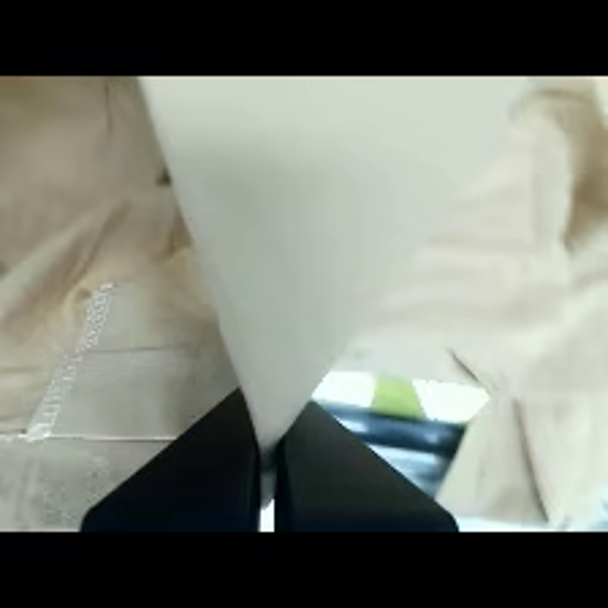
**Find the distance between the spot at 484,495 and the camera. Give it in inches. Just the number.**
16.7

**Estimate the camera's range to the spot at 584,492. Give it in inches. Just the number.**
16.2

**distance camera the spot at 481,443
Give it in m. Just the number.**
0.411

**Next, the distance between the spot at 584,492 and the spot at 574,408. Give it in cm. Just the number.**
6.5

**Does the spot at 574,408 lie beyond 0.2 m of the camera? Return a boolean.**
true

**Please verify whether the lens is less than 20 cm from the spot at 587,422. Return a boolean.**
false

